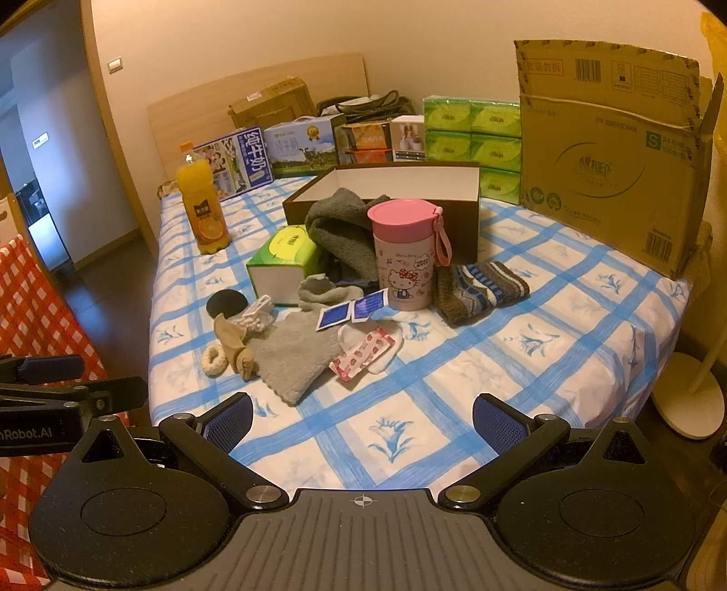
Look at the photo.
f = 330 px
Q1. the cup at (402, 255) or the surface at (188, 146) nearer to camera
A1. the cup at (402, 255)

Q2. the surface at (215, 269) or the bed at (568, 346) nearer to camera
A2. the bed at (568, 346)

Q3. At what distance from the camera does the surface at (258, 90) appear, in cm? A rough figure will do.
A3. ~155cm

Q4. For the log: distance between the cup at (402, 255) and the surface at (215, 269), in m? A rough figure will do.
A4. ~0.44m

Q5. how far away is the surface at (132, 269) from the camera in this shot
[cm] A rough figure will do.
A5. ~205cm

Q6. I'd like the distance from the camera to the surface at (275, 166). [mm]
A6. ~1152mm

